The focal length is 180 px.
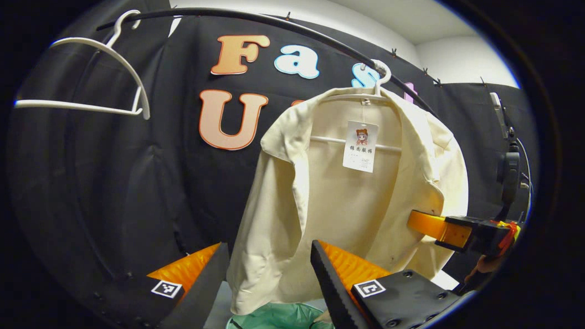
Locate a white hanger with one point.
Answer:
(378, 82)

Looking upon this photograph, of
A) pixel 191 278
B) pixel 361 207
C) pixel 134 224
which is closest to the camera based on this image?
pixel 191 278

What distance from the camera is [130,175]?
0.51 m

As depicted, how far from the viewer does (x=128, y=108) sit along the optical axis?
45.2 cm

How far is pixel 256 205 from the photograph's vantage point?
30.9 cm

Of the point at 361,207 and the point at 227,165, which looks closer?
the point at 361,207

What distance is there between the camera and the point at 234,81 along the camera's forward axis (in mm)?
740

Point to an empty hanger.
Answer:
(98, 73)

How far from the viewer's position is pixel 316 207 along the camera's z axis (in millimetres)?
305

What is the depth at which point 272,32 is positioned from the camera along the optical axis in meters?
0.74

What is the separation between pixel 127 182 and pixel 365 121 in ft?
2.79

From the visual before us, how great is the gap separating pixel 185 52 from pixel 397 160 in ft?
3.53

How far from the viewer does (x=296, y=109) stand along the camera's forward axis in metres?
0.30

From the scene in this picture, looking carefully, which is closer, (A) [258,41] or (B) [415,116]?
(B) [415,116]

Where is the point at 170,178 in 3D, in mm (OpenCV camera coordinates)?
(-623, 82, 757)

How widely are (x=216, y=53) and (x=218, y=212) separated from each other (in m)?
0.97

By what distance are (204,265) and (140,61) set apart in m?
0.94

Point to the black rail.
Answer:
(270, 21)

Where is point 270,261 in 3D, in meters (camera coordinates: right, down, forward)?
(-0.037, 0.221, 0.305)

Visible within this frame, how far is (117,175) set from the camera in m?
0.44
